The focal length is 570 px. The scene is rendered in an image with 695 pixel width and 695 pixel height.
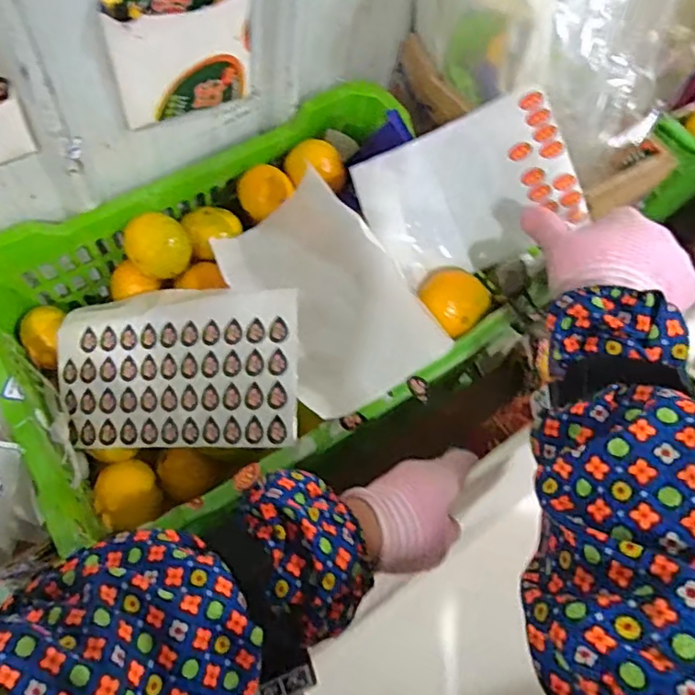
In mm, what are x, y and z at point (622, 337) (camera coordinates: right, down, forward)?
(166, -7, 357)

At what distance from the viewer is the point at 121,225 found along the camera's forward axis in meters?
0.558

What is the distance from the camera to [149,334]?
499 mm

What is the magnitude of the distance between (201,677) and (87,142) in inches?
16.39

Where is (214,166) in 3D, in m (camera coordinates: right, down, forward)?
(-0.141, -0.191, 0.580)

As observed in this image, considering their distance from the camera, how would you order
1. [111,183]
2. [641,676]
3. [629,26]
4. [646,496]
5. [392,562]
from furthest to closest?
[111,183]
[629,26]
[392,562]
[646,496]
[641,676]

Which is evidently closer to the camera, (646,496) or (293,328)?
(646,496)

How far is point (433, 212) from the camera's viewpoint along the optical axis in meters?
0.555

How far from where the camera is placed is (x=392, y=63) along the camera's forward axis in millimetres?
650

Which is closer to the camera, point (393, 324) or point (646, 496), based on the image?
point (646, 496)

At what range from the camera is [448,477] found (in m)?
0.426

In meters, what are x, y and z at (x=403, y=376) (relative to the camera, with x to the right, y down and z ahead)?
(0.046, 0.024, 0.489)

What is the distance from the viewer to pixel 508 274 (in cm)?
47.9

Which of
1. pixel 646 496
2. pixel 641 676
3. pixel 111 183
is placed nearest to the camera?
pixel 641 676

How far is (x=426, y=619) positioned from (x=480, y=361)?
0.305 m

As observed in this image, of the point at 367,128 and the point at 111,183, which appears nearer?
the point at 111,183

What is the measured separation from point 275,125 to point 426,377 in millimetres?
322

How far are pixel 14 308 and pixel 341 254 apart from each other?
1.107 feet

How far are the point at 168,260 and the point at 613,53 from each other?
0.435 metres

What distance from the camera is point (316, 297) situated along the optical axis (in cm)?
52.3

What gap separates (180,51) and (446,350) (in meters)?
0.326

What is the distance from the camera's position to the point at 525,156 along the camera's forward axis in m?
0.526

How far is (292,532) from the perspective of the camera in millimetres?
345
